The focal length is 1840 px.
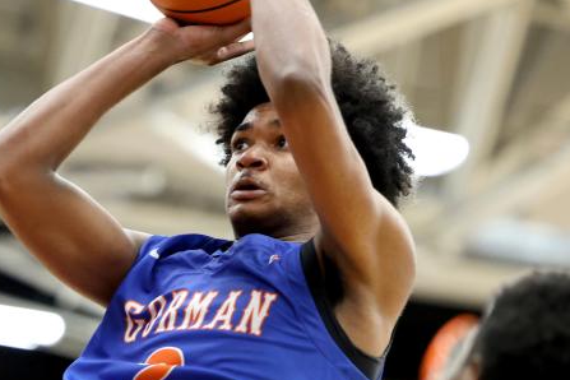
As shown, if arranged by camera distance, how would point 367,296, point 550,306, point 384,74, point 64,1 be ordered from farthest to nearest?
point 64,1, point 384,74, point 367,296, point 550,306

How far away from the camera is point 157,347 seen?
10.4ft

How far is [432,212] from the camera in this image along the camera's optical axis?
1276cm

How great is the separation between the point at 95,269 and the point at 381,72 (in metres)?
0.74

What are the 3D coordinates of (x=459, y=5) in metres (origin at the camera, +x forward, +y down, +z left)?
(10.36, -1.03, -0.98)

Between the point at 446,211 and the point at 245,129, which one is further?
the point at 446,211

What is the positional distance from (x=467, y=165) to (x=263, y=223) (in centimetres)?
868

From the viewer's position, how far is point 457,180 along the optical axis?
12.2 metres

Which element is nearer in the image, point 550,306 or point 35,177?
point 550,306

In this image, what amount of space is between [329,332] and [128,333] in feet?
1.26

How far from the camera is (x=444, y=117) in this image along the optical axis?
13793mm

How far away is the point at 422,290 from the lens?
15847 mm

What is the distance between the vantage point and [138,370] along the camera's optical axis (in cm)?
314

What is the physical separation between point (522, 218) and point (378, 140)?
9575mm

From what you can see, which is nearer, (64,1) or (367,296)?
(367,296)

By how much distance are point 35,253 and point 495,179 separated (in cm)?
973

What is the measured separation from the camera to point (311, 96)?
298 centimetres

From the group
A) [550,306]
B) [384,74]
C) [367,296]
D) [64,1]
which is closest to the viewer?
[550,306]

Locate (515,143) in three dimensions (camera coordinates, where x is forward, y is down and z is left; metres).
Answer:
(13.35, -0.33, -1.66)

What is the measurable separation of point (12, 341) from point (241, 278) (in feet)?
40.3

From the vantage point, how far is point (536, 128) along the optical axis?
13613 millimetres

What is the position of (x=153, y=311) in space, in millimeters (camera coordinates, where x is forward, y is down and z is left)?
(3264, 217, 234)

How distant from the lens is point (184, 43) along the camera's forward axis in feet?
11.2
